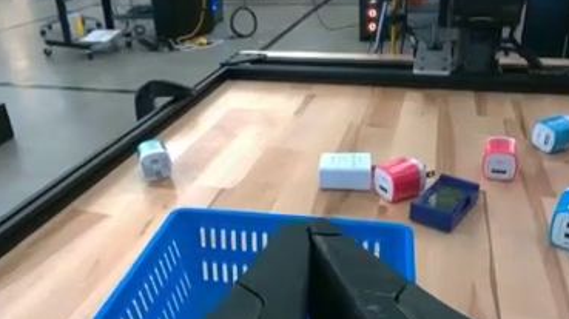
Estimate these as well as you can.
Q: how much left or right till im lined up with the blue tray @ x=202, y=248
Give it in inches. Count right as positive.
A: -1.9
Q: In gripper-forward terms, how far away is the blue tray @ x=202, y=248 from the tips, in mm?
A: 195
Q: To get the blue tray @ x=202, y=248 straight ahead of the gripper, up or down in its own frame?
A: down
